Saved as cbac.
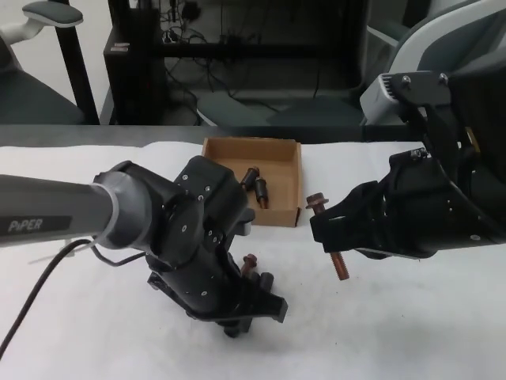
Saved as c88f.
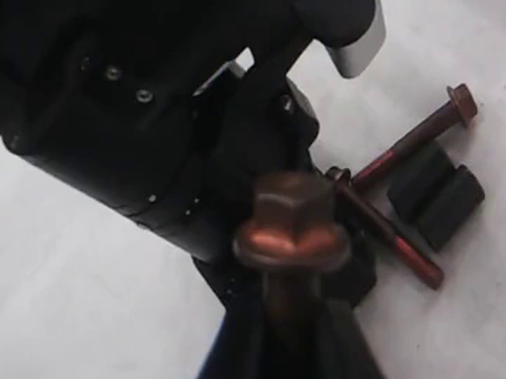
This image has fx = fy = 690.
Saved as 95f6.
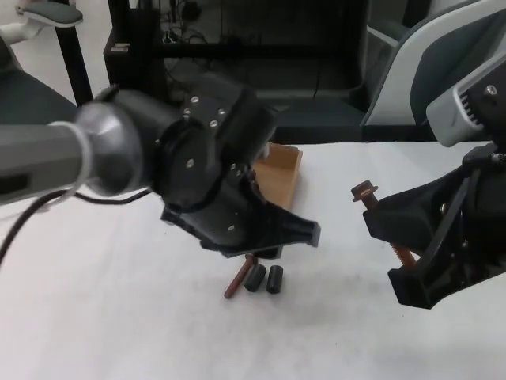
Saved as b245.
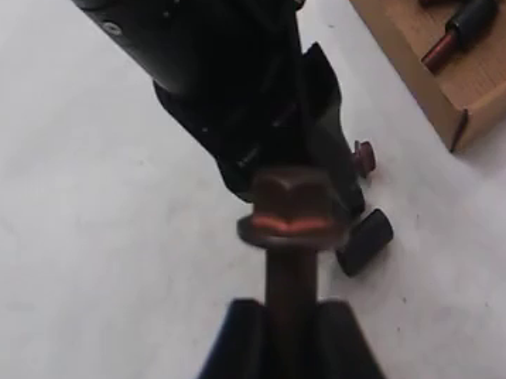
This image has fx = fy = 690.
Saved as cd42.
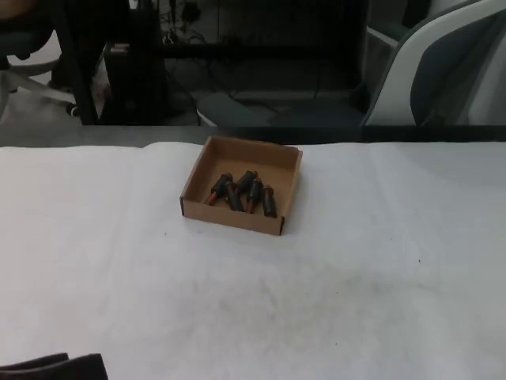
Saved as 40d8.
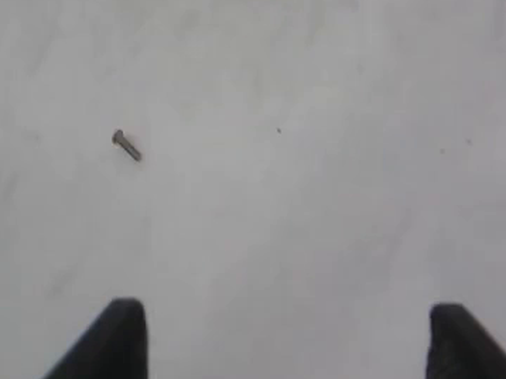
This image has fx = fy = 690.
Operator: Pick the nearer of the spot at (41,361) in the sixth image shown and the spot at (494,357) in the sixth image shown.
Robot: The spot at (494,357) in the sixth image shown
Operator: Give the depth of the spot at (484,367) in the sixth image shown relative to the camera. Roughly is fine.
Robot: 103 millimeters
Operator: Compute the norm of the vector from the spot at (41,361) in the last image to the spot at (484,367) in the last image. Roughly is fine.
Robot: 175 millimeters
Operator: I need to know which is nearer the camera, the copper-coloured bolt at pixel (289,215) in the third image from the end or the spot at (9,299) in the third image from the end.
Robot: The copper-coloured bolt at pixel (289,215) in the third image from the end
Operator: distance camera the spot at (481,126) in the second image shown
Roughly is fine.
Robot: 336 millimeters
